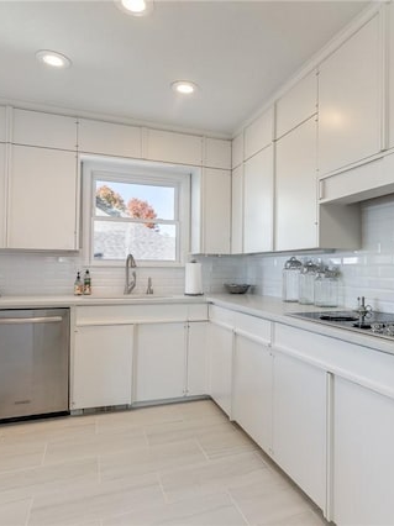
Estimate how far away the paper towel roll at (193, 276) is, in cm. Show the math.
Edges: (194, 260), (193, 295)
Actual span ≈ 32.1 cm
Apparent span = √((194 - 193)² + (295 - 260)²) = 35 px
Focal length ≈ 380 px
Depth = focal length · actual span / apparent span = 380 · 32.1 / 35 = 348.5 cm
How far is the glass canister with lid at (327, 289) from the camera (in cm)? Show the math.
Edges: (328, 266), (326, 306)
Actual span ≈ 27.4 cm
Apparent span = √((328 - 326)² + (306 - 266)²) = 40 px
Depth = focal length · actual span / apparent span = 380 · 27.4 / 40 = 260.3 cm
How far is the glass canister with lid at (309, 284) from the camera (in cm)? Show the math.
Edges: (310, 260), (304, 304)
Actual span ≈ 31.9 cm
Apparent span = √((310 - 304)² + (304 - 260)²) = 44 px
Depth = focal length · actual span / apparent span = 380 · 31.9 / 44 = 275.5 cm
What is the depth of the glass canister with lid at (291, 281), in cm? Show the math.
Edges: (293, 256), (289, 301)
Actual span ≈ 37.2 cm
Apparent span = √((293 - 289)² + (301 - 256)²) = 45 px
Depth = focal length · actual span / apparent span = 380 · 37.2 / 45 = 314.1 cm
